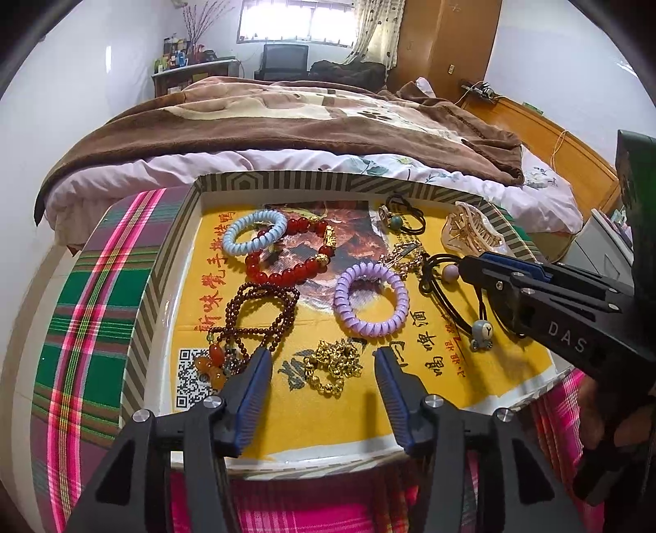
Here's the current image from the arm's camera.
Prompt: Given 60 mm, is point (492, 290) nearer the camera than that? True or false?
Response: False

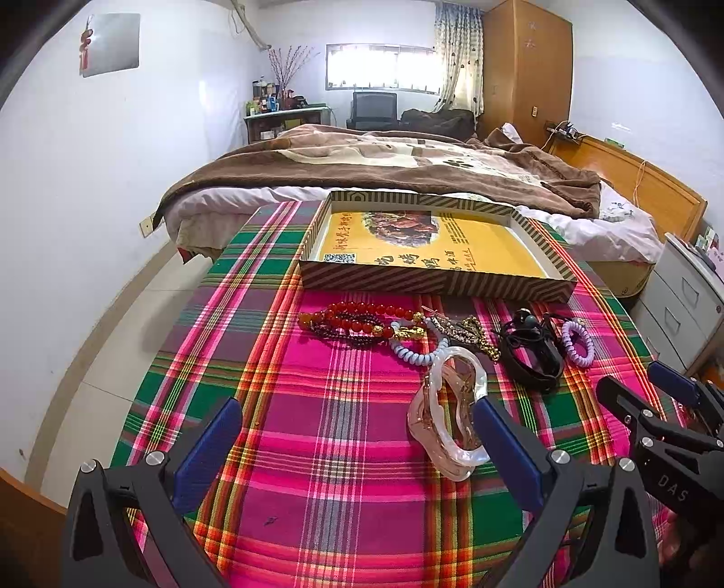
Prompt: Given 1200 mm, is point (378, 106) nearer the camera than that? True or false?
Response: False

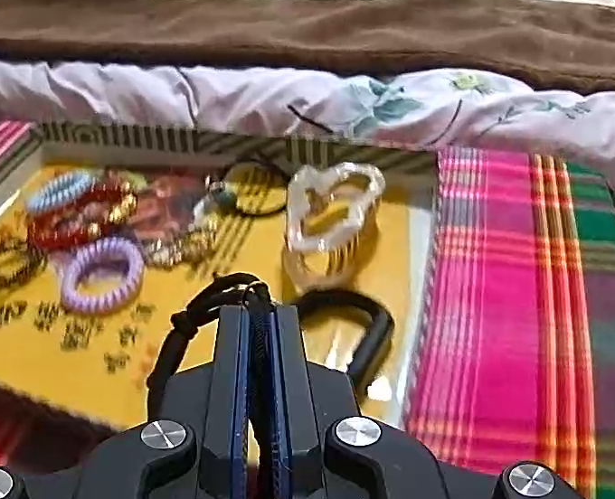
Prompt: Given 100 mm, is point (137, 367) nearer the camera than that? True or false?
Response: False

